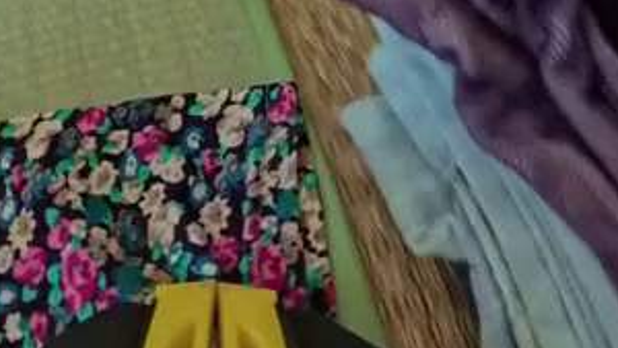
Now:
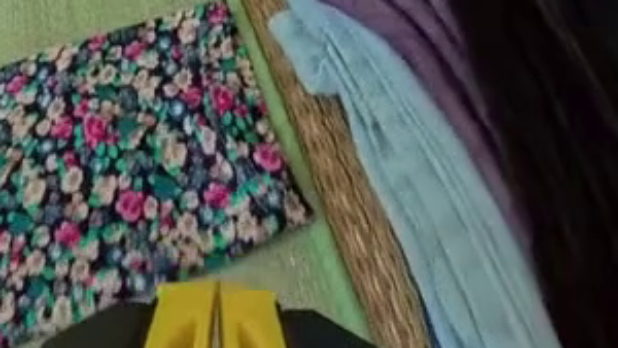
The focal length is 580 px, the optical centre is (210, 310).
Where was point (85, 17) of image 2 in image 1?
[50, 51]
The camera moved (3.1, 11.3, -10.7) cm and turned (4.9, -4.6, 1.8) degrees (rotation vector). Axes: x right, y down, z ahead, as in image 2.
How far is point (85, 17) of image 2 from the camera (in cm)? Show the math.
In image 1: (50, 51)
Lens distortion: too large to triangulate
Estimated depth: about 38.7 cm
